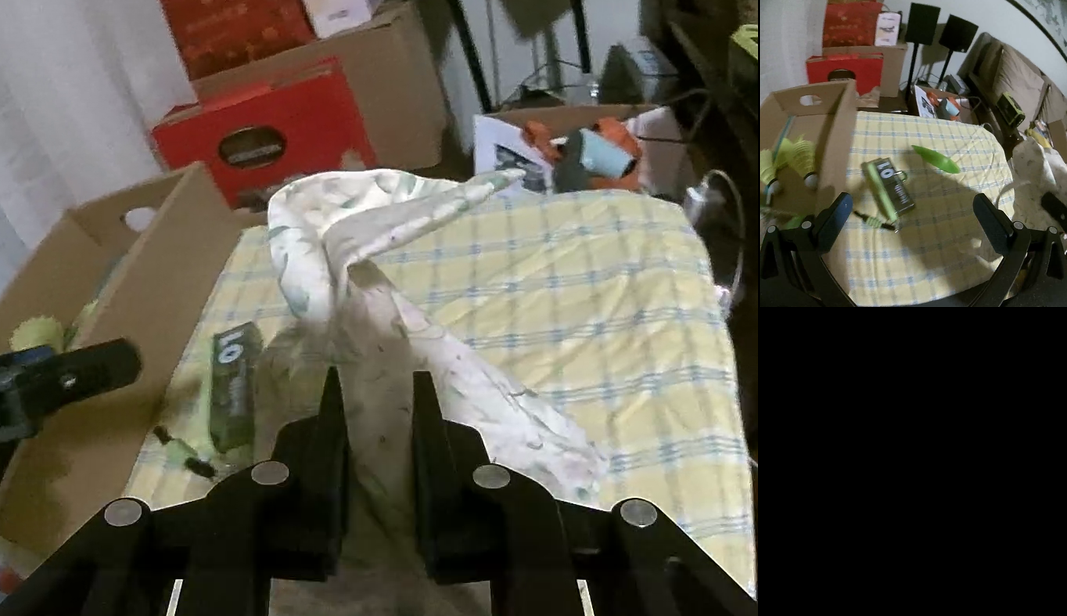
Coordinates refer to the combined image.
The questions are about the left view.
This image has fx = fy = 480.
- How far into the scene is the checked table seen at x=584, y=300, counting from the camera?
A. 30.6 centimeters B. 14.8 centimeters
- A.
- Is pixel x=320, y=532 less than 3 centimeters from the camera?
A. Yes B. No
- B.
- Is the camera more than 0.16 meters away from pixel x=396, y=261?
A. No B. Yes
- B.
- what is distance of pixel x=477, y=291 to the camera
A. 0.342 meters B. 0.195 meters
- A.
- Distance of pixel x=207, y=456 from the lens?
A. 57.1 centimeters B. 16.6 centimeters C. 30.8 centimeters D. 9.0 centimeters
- C.
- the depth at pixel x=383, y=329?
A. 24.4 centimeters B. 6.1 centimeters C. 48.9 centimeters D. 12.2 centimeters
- D.
